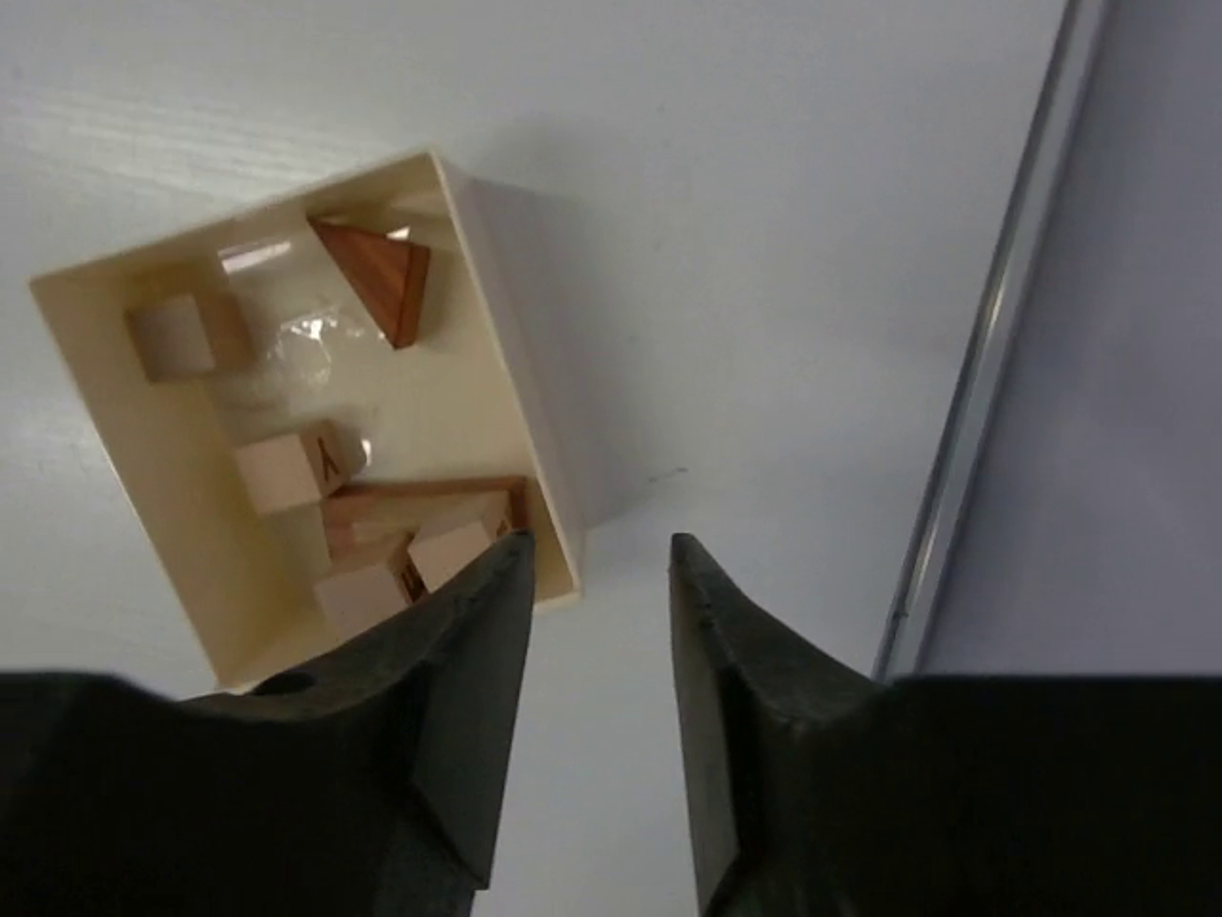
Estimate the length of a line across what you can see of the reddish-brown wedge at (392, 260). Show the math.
Real span: about 3.0 cm
Edge pixels: (353, 287), (416, 245)
Apparent span = sqrt((416 - 353)^2 + (287 - 245)^2) = 76 px
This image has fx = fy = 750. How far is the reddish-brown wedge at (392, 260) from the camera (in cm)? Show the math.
Distance from the camera = focal length * real span / apparent span = 750 * 3.0 / 76 = 29.6 cm
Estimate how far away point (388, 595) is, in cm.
27.6
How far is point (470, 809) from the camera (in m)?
0.100
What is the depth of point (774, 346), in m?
0.332
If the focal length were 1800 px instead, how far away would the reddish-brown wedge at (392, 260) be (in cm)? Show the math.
Distance from the camera = focal length * real span / apparent span = 1800 * 3.0 / 76 = 71.1 cm
